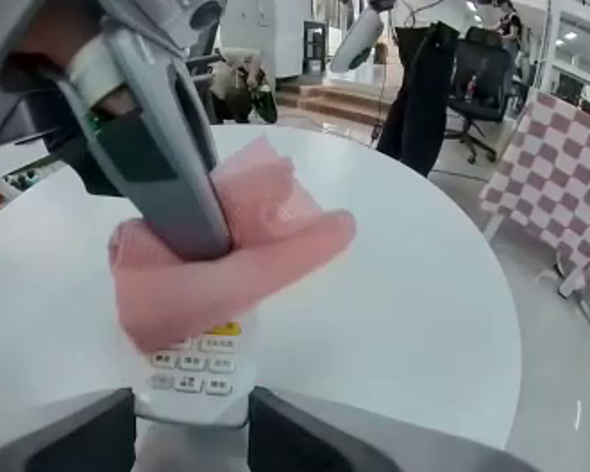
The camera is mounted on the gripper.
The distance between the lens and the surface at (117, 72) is 63 mm.
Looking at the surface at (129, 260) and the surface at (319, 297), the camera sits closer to the surface at (129, 260).
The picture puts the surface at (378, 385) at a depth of 132 mm.
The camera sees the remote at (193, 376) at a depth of 89 mm.
